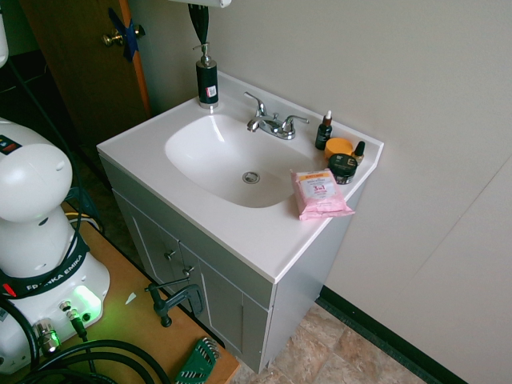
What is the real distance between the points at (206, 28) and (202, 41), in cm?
3.4
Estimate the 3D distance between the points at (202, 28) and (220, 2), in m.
0.10
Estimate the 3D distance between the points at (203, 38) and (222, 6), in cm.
12.3
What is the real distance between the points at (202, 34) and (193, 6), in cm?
6.9
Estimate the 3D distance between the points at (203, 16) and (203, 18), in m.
0.004
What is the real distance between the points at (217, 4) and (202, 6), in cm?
5.7
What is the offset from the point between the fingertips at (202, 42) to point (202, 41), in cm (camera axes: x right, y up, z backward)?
0.2, -0.4, 1.4
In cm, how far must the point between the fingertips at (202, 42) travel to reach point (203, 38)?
1.6
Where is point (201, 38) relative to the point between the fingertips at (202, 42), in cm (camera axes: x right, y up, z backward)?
0.1, 0.0, 1.8
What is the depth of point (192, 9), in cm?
82.3
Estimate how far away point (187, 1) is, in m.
0.81
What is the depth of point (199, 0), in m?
0.79
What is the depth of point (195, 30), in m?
0.86
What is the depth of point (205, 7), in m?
0.81
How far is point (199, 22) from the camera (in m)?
0.83
